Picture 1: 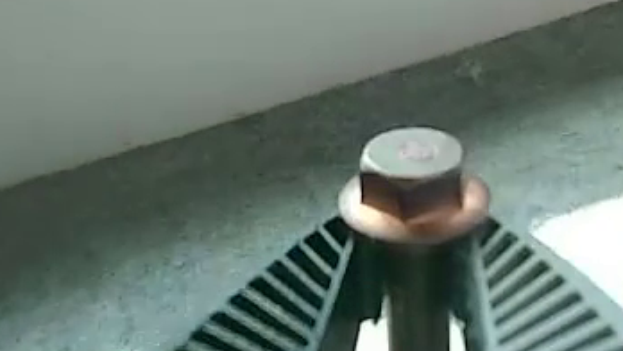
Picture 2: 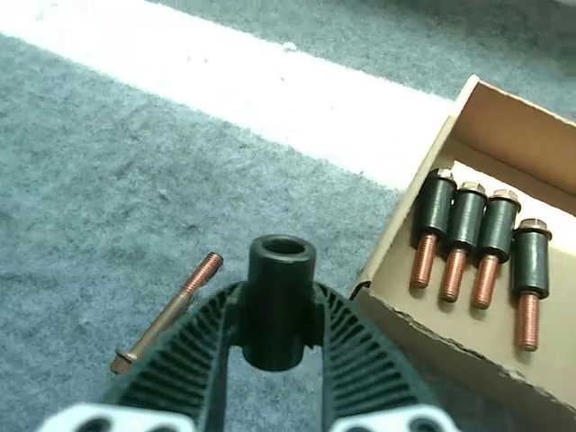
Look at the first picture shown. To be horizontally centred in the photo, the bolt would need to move left.
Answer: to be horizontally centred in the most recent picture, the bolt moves right.
